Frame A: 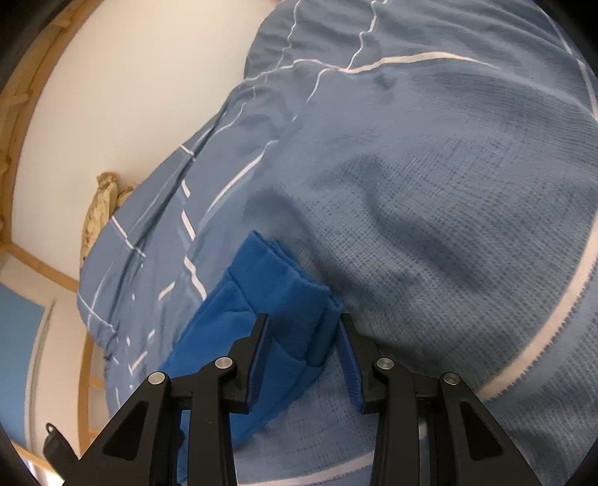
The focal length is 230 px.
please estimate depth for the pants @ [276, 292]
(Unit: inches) 5.1 inches.
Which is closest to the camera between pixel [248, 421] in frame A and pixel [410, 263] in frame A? Pixel [410, 263] in frame A.
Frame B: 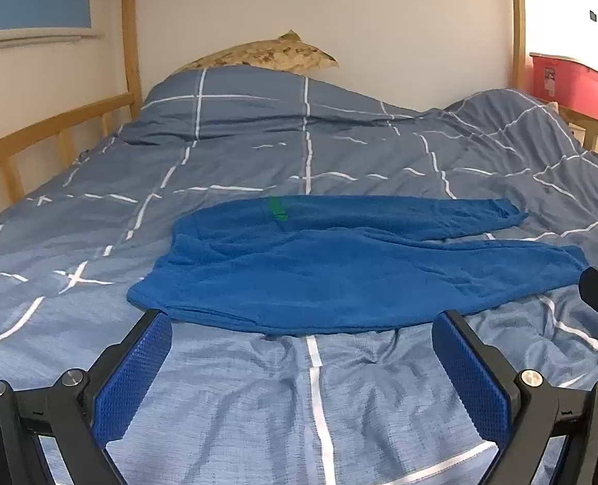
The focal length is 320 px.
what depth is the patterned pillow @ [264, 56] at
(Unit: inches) 36.0 inches.
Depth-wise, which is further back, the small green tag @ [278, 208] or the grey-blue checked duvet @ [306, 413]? The small green tag.
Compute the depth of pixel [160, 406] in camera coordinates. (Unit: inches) 8.0 inches.
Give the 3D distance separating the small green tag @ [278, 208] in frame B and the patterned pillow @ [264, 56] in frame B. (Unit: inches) 26.9 inches.
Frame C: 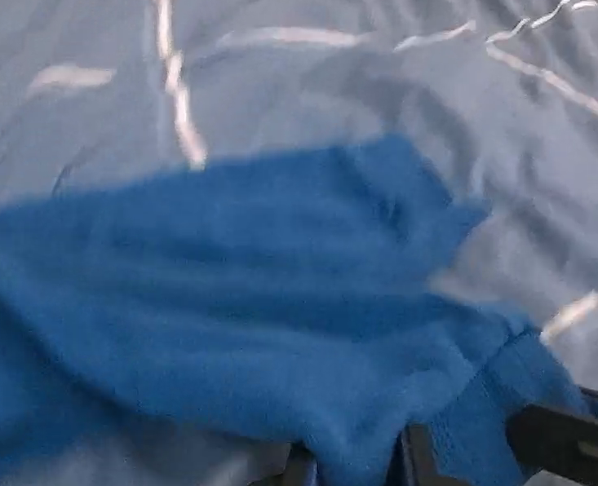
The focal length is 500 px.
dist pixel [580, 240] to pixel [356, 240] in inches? 5.2 inches.
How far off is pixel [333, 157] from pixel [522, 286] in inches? 4.9 inches.
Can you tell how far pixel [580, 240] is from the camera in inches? 10.0 inches.
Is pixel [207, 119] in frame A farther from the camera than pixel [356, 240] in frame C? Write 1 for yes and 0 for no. 1
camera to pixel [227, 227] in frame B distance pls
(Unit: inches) 19.5 inches.
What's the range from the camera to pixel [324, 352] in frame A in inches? 4.4 inches.
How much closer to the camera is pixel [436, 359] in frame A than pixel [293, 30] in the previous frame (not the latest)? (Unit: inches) 41.4 inches.
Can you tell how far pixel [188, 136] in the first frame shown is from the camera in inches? 29.9 inches.
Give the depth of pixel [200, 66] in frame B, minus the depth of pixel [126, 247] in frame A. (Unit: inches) 13.7 inches.
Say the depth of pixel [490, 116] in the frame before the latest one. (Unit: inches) 39.1 inches.
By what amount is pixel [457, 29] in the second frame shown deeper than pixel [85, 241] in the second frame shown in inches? 24.6 inches.
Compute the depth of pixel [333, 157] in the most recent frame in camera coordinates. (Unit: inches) 11.1 inches.
